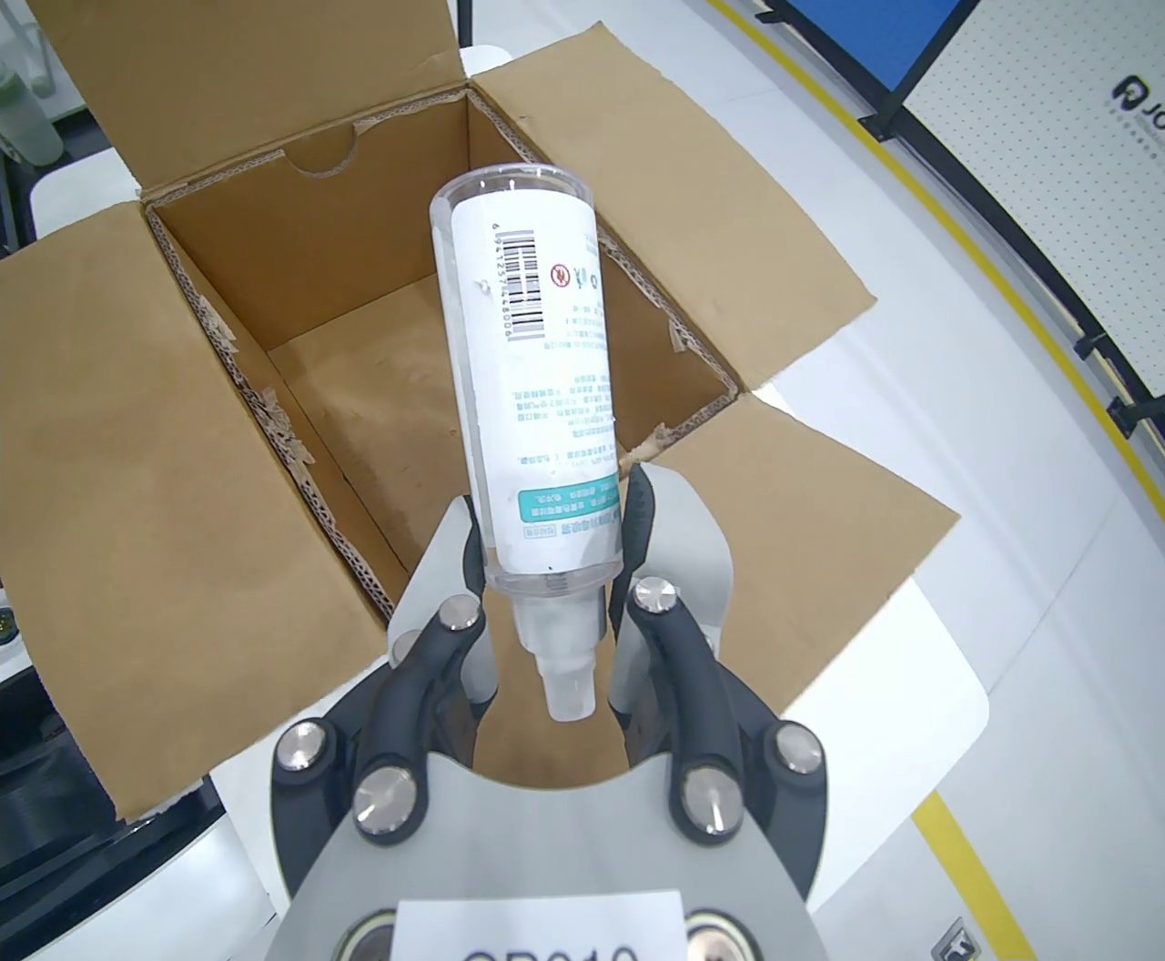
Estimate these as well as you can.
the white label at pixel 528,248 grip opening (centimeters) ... 3
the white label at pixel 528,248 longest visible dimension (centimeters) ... 8
